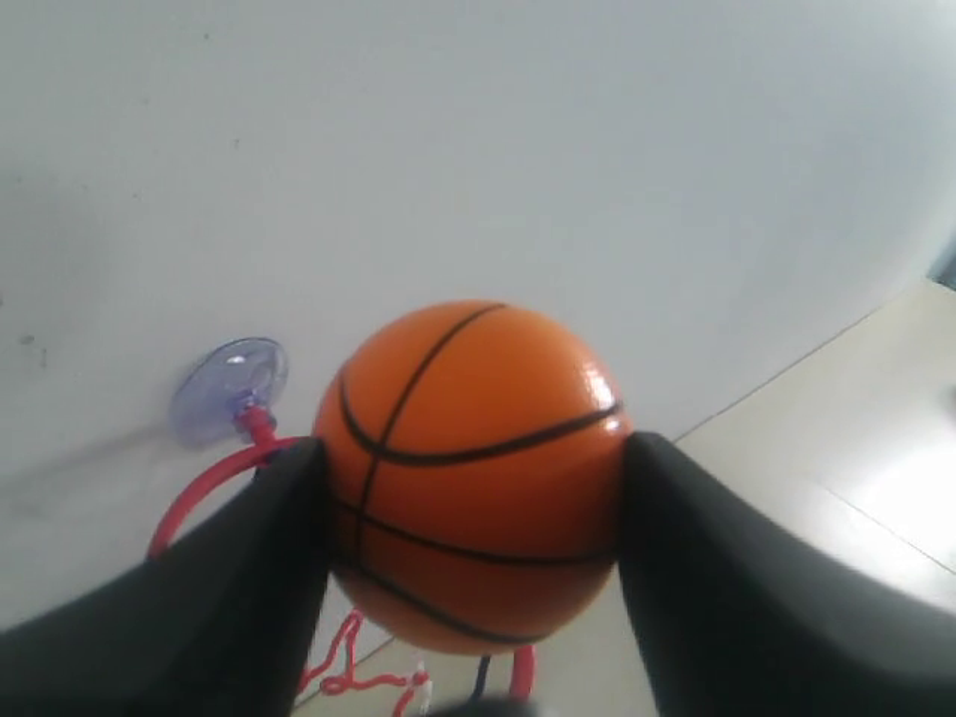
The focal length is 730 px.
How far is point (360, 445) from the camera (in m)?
0.110
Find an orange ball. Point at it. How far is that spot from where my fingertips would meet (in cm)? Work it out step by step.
Where the fingertips would meet: pixel (485, 521), depth ~ 12.0 cm
Orange ball: pixel (472, 426), depth ~ 10.8 cm
Forward = object depth - fingertip depth = 10.8 - 12.0 = -1.2 cm
Right of the fingertips ~ -0.2 cm
Down from the fingertips ~ -1.7 cm
Distance = sqrt(forward**2 + right**2 + down**2) = sqrt((-1.2)**2 + (-0.2)**2 + (-1.7)**2) = 2.1 cm
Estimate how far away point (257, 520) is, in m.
0.087
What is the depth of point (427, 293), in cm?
27.0
